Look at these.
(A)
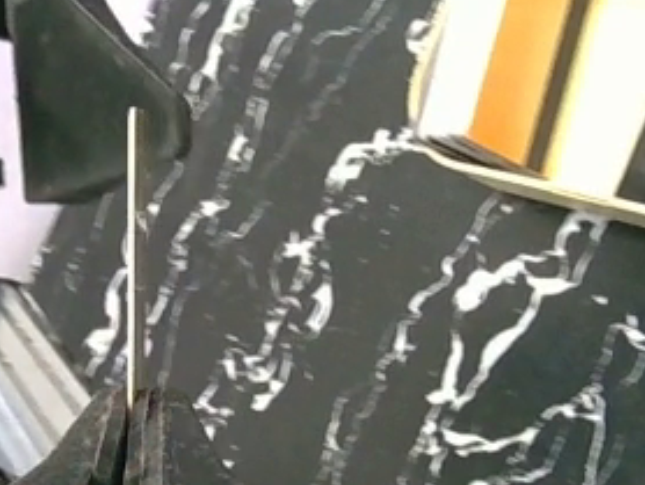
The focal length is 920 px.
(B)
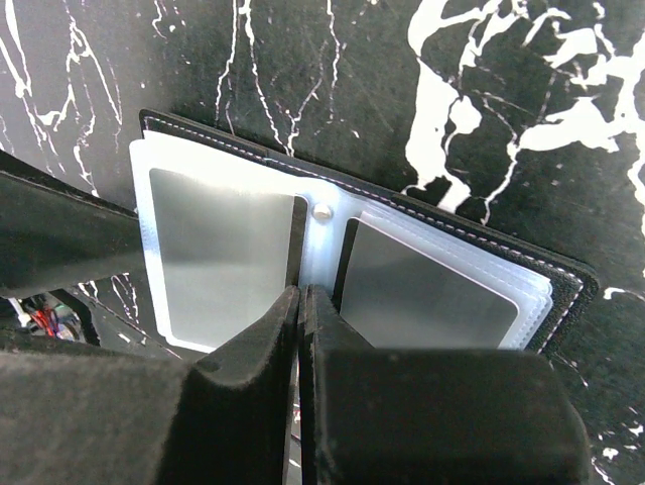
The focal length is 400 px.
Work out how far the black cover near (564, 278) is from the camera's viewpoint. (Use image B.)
10 centimeters.

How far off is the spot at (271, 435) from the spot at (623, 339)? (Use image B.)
10 centimeters.

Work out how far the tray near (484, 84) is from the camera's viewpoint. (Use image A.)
37 centimeters.

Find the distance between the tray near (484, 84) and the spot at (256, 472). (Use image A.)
23 centimeters.

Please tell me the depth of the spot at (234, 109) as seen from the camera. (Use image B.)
13 centimeters.

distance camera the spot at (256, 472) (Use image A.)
47 centimeters.

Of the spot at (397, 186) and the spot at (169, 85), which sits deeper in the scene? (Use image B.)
The spot at (169, 85).

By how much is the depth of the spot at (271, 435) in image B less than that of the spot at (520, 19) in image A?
32 centimeters.

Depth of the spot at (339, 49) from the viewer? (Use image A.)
51 centimeters.

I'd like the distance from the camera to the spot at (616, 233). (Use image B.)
9 centimeters.

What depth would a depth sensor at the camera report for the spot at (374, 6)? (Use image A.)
50 centimeters.

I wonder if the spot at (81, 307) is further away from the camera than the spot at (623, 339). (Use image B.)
Yes.

